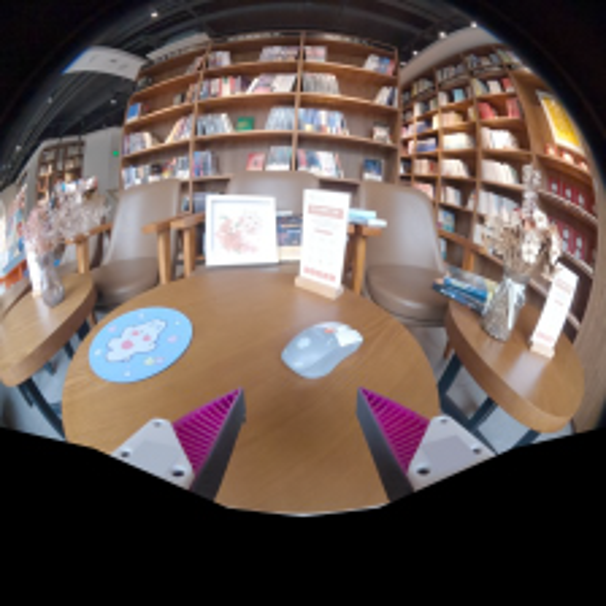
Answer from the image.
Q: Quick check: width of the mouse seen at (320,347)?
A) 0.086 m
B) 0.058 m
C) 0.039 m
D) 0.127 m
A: B)
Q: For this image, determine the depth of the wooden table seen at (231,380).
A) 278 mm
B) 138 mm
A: A)
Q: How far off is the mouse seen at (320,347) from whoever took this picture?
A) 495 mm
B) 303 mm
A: B)
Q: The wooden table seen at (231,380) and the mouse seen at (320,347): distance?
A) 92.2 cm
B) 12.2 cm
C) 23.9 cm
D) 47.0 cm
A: B)
